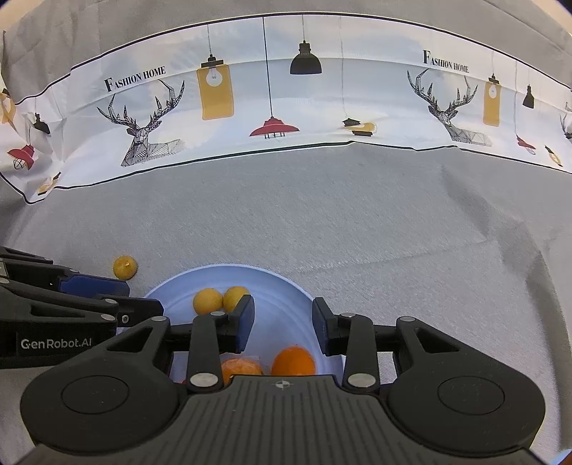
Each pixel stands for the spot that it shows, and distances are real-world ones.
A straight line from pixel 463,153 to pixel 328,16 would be 34.6 cm long.
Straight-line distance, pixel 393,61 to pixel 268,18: 24.8 cm.
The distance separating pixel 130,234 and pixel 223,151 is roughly 19.0 cm.
